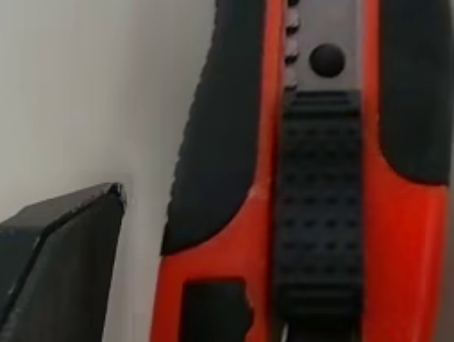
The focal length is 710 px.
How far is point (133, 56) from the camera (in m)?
0.12
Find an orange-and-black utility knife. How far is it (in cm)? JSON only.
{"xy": [301, 249], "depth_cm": 9.0}
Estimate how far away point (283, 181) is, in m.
0.09
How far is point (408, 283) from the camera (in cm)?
8.9
